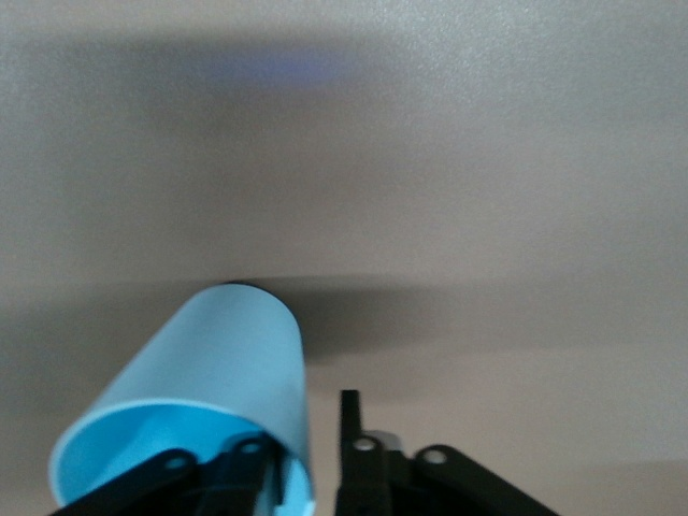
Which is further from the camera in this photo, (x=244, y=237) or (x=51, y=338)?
(x=51, y=338)

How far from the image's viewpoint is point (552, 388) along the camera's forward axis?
21.6 centimetres

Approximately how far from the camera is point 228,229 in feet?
0.575

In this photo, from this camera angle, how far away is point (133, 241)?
0.581 ft

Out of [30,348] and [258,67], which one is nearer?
[258,67]

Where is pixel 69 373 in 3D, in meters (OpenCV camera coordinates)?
(-0.140, 0.057, 0.207)

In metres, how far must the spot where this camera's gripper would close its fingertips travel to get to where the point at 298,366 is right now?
0.020

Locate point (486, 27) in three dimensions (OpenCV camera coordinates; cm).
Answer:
(4.9, -8.1, 14.4)

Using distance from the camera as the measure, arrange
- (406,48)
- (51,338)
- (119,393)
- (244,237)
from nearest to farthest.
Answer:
(119,393) → (406,48) → (244,237) → (51,338)

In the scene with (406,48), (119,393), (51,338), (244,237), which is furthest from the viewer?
(51,338)

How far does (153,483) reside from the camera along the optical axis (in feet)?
0.331

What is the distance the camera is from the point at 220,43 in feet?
0.476

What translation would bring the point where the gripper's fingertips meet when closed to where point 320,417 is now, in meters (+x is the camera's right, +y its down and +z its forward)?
(-0.003, 0.025, 0.058)

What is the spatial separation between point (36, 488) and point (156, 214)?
0.199 meters

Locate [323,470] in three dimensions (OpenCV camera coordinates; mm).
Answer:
(-14, 122, 240)

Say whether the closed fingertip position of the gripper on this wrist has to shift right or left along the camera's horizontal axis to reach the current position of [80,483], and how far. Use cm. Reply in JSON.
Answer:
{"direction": "left", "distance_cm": 7.0}

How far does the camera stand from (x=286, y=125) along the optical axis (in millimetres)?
157

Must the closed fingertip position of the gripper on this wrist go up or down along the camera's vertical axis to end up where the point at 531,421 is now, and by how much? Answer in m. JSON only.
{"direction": "down", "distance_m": 0.029}

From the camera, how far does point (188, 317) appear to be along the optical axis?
0.152 metres

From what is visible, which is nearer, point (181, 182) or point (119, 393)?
point (119, 393)

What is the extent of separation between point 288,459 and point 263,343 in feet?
0.129

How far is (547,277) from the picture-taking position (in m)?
0.187

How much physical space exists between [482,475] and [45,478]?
0.262 metres

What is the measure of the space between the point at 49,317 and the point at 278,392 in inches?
5.26

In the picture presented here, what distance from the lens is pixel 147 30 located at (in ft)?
0.469

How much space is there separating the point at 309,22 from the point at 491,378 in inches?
7.14

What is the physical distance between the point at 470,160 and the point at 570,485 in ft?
0.701
